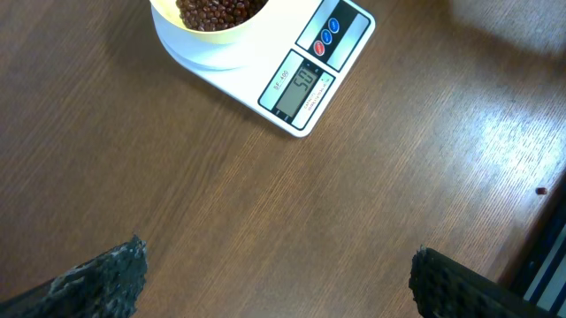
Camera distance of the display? Approx. 29.6 centimeters.
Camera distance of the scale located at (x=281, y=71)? Approx. 29.4 centimeters.
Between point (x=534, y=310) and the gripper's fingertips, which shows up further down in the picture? Point (x=534, y=310).
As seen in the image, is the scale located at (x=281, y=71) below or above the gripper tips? Above.
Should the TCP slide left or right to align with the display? Right.
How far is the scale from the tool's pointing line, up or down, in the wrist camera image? Up: 2.4 centimeters.
